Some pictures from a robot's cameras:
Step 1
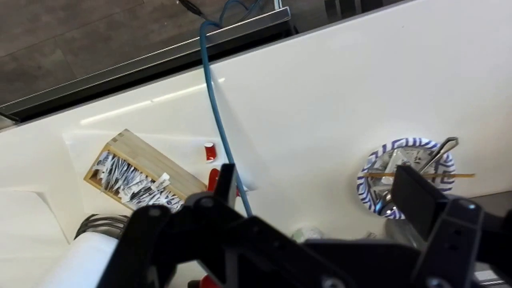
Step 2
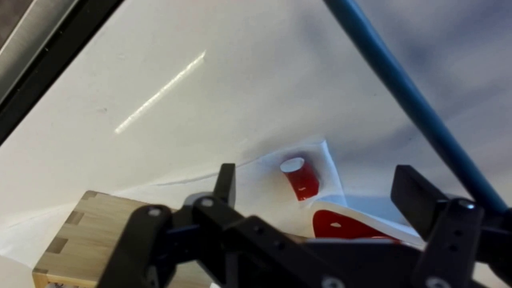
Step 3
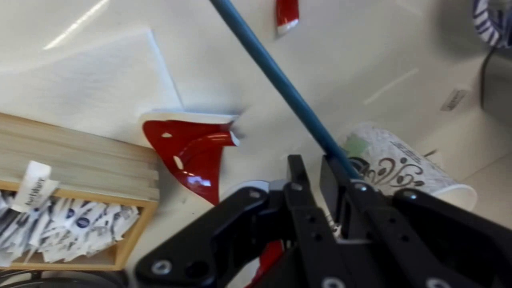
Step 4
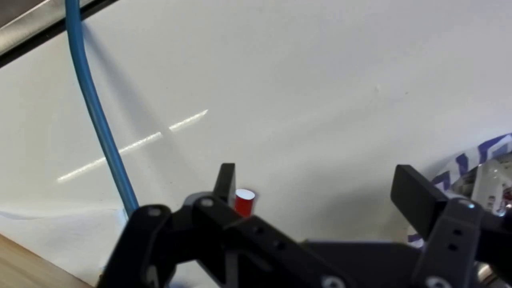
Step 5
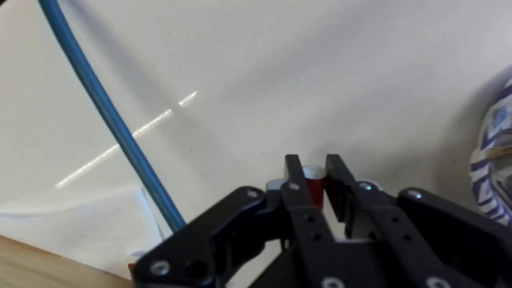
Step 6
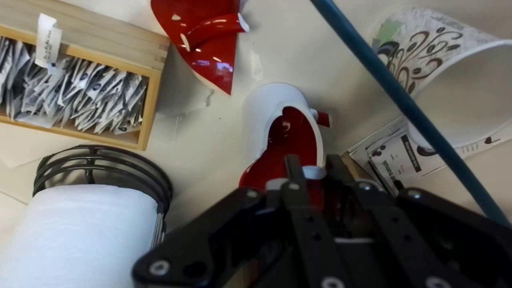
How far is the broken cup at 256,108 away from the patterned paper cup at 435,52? 15 centimetres.
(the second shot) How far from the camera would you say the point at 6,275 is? 28 centimetres.
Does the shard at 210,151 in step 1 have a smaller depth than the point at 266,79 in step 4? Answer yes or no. No.
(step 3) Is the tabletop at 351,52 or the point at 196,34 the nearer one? The point at 196,34.
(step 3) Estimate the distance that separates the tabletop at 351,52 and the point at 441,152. 24 centimetres.
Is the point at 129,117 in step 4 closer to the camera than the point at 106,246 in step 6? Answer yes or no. Yes.
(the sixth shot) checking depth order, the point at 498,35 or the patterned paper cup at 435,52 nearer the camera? The patterned paper cup at 435,52.
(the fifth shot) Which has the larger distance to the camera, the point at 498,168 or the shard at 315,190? The point at 498,168.
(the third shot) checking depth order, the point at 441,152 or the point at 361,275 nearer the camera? The point at 361,275.
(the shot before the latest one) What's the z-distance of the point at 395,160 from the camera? 22 centimetres.
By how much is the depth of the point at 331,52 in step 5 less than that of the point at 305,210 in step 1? 36 centimetres.
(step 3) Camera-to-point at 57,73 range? 20 centimetres.
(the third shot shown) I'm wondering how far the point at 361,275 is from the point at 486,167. 51 centimetres.
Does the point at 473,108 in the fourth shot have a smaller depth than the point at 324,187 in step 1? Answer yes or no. Yes.
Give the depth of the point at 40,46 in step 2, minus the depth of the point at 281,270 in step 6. 6 centimetres.
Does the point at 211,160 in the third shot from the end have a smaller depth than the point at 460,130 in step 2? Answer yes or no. No.
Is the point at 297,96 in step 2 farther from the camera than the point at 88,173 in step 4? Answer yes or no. No.
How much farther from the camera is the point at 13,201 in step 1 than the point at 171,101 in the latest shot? 29 centimetres.
